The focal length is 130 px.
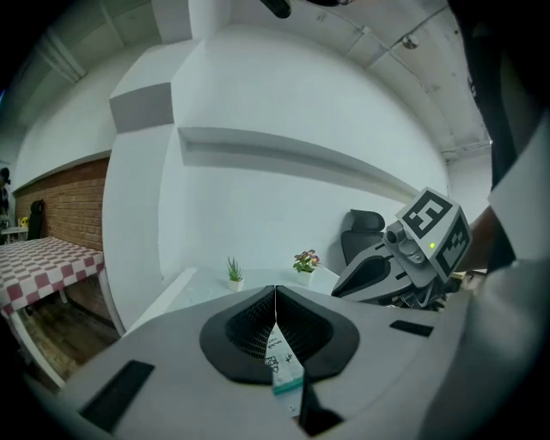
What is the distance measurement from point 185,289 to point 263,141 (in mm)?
802

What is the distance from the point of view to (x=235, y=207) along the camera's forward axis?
2.334 ft

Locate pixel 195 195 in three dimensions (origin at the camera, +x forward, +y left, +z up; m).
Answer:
(0.657, 0.444, 0.141)

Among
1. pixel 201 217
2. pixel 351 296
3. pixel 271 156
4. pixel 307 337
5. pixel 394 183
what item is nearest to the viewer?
pixel 307 337

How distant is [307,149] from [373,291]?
0.79 metres

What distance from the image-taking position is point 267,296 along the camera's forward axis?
0.311 ft

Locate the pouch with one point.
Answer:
[281, 363]

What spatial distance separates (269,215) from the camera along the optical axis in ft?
2.49

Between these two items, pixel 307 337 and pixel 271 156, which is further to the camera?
pixel 271 156

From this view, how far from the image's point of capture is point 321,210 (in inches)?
33.21

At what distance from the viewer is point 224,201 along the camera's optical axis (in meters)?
0.70

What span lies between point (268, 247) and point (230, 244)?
8.69 inches

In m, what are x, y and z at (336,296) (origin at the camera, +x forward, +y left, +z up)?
(0.158, -0.087, -0.107)

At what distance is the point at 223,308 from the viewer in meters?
0.07

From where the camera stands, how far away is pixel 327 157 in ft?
2.58

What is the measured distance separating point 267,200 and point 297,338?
0.71 meters

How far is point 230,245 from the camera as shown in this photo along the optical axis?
2.333 feet

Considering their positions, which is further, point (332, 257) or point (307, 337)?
point (332, 257)
